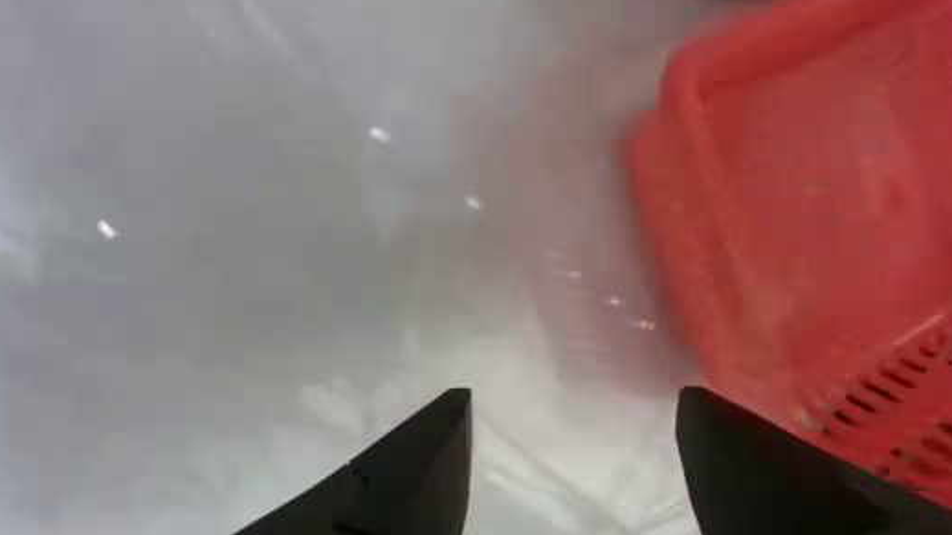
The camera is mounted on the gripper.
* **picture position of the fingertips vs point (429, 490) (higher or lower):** Higher
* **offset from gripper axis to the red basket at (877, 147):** Right: 9.3 centimetres and up: 4.2 centimetres
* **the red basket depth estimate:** 18.2 centimetres
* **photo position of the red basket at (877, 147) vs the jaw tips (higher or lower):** Higher
